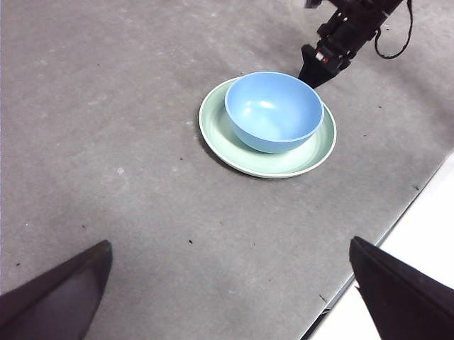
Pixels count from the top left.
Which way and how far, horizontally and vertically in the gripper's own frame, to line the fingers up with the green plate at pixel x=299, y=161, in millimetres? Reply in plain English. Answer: It's 94 millimetres to the right and 77 millimetres down in the gripper's frame.
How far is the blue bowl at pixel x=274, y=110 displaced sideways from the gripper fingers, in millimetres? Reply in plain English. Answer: 65 millimetres to the right, roughly.
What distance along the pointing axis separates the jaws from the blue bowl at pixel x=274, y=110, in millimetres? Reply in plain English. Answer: Roughly 398 millimetres ahead of the tips.
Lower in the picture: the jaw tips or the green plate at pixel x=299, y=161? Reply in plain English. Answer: The jaw tips are lower in the picture.
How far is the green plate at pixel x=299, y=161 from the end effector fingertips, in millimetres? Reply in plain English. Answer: 349 millimetres away.
